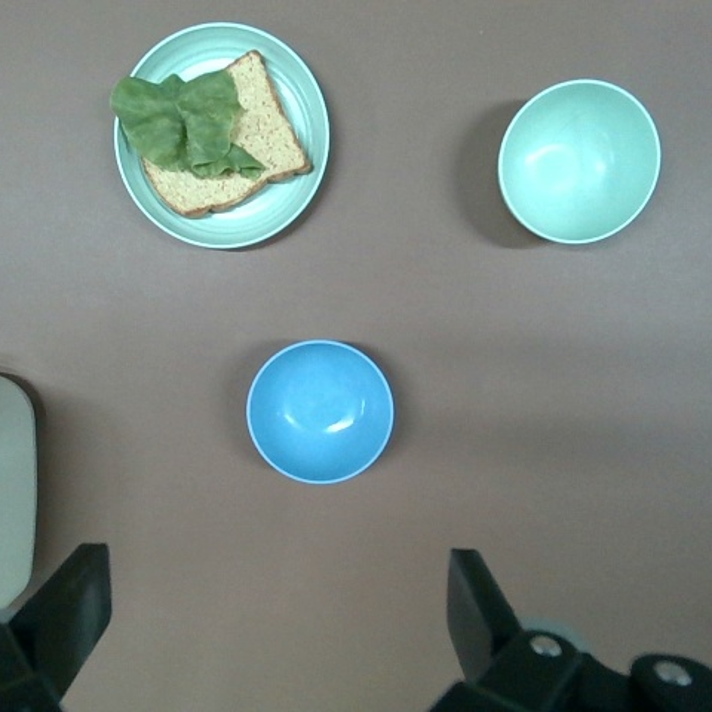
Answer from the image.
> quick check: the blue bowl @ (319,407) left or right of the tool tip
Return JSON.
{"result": "right"}
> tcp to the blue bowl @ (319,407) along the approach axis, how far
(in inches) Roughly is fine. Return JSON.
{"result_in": 16}
